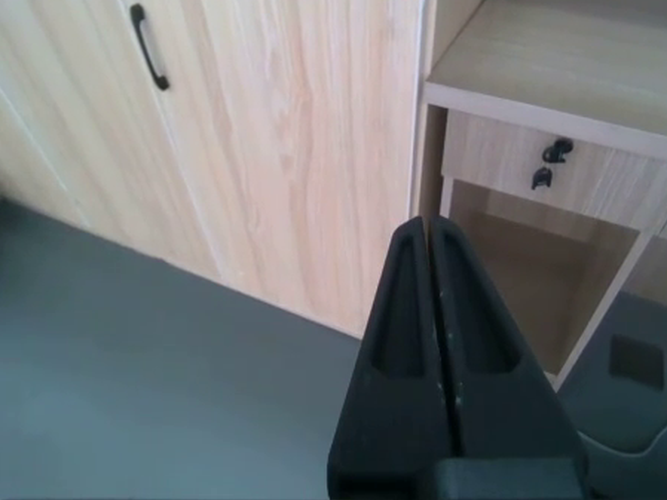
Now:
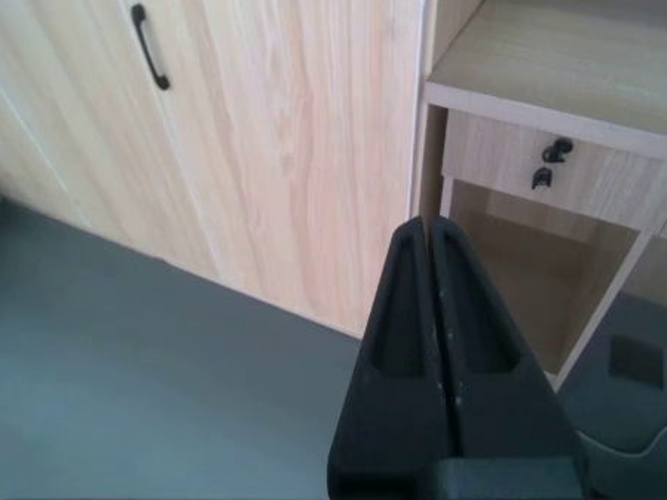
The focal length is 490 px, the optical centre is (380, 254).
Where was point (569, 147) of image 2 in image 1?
[569, 147]
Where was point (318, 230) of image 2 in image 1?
[318, 230]
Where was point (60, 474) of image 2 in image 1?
[59, 474]
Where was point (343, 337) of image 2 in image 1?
[343, 337]
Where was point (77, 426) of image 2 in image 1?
[77, 426]
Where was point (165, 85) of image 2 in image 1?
[164, 85]
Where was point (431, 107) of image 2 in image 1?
[431, 107]
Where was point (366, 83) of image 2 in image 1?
[365, 83]
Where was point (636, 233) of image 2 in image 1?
[636, 233]
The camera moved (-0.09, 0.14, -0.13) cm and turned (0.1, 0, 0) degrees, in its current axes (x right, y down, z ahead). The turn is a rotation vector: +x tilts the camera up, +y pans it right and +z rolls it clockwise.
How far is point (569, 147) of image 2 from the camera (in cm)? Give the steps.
Same point in image 1: (569, 147)
Lens distortion: small
Corrected for the turn = (569, 147) rotated by (-0.1, 0, 0) degrees = (569, 148)
Parallax in y = 148 - 147 = 1 px, too small to triangulate
Estimated depth: about 55.6 cm
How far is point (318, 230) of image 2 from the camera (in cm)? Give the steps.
Same point in image 1: (318, 230)
Lens distortion: small
Corrected for the turn = (318, 230) rotated by (-0.1, 0, 0) degrees = (318, 231)
Parallax in y = 231 - 230 = 1 px, too small to triangulate
Estimated depth: about 80.7 cm
